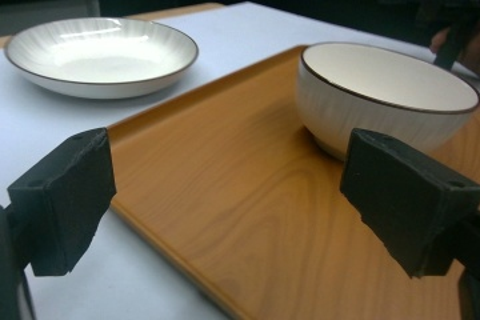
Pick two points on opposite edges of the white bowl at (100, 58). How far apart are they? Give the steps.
Physical size ≈ 16.7 cm
Edge pixels: (7, 58), (196, 58)
Apparent size = 196 − 7 = 189 px
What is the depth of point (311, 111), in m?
0.20
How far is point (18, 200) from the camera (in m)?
0.06
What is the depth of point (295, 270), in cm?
14.5
